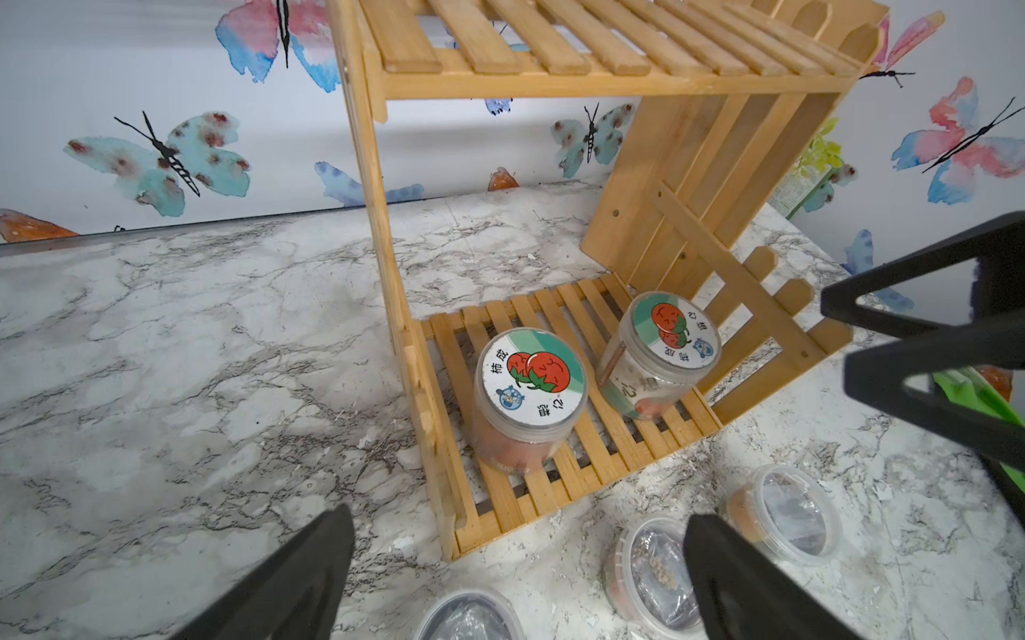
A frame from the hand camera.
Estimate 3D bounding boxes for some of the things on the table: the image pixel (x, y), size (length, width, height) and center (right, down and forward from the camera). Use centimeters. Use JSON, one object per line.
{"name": "clear plastic container", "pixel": [531, 388], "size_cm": [8.0, 7.8, 10.8], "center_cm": [0.6, 7.4, 29.6]}
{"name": "clear plastic container", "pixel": [663, 344], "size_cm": [8.0, 7.8, 10.9], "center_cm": [12.5, 4.4, 34.2]}

